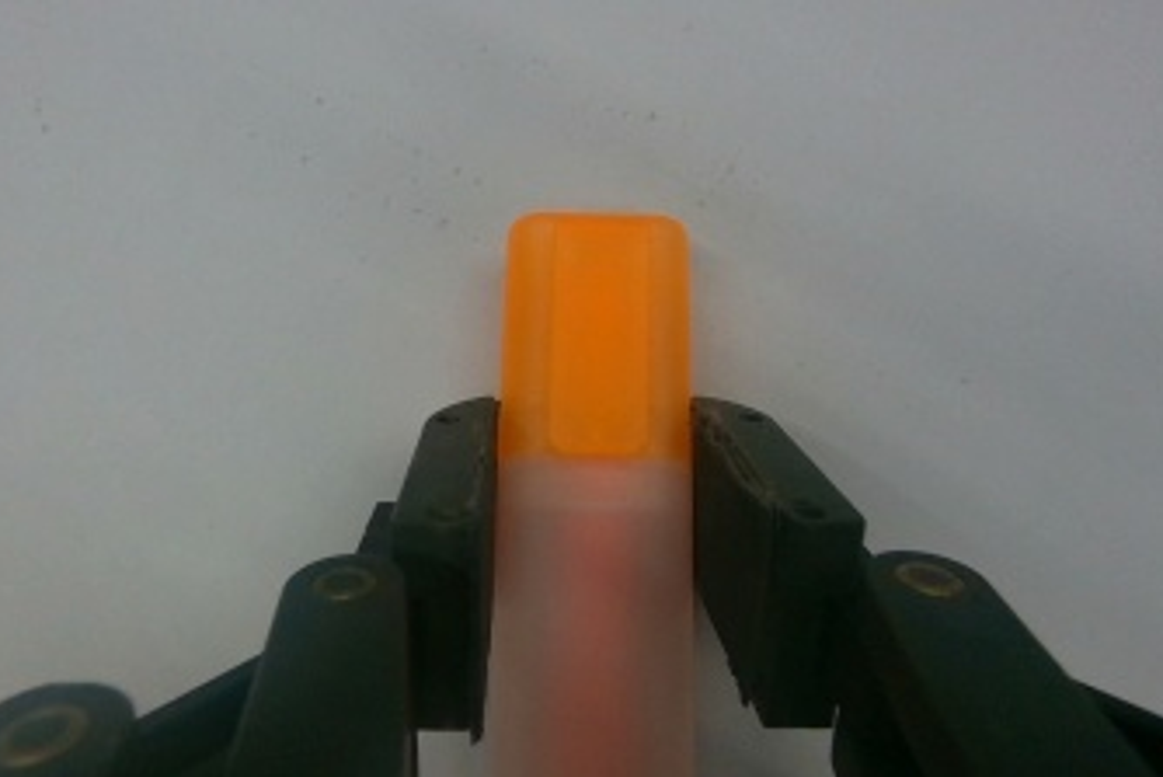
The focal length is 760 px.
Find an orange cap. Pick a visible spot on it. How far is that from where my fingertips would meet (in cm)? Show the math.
Where the fingertips would meet: at (587, 461), depth: about 11.2 cm
Orange cap: at (593, 322), depth: about 9.2 cm
Ahead = object depth - fingertip depth = 9.2 - 11.2 = -2.0 cm
Right of the fingertips: about -0.1 cm
Down from the fingertips: about -1.8 cm
Straight-line distance = sqrt(ahead^2 + right^2 + down^2) = sqrt((-2.0)^2 + (-0.1)^2 + (-1.8)^2) = 2.7 cm
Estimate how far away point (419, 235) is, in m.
0.12
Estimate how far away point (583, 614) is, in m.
0.09
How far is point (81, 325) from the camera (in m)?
0.12
